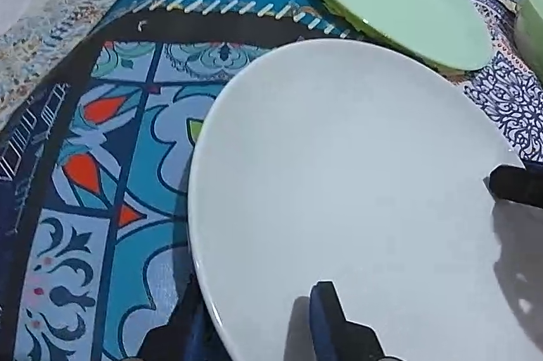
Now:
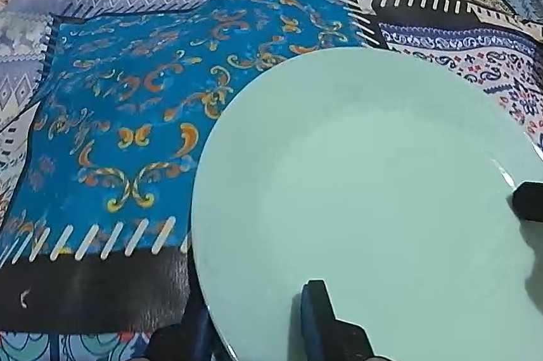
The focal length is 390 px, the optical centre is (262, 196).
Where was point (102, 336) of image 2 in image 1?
[197, 45]
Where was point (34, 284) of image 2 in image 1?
[148, 21]
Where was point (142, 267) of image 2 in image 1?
[230, 19]
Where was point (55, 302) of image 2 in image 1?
[164, 29]
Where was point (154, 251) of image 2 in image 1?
[240, 14]
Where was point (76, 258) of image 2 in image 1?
[184, 12]
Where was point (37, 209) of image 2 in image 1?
out of view
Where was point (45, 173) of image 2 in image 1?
out of view
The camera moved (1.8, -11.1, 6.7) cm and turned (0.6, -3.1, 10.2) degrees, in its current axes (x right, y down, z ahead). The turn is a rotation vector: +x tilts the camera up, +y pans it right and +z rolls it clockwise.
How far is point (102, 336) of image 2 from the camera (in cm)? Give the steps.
Match in image 1: (197, 45)
Lens distortion: too large to triangulate
Depth ≈ 11.3 cm
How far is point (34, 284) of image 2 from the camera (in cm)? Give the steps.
Match in image 1: (148, 21)
Lens distortion: too large to triangulate
Depth ≈ 12.2 cm
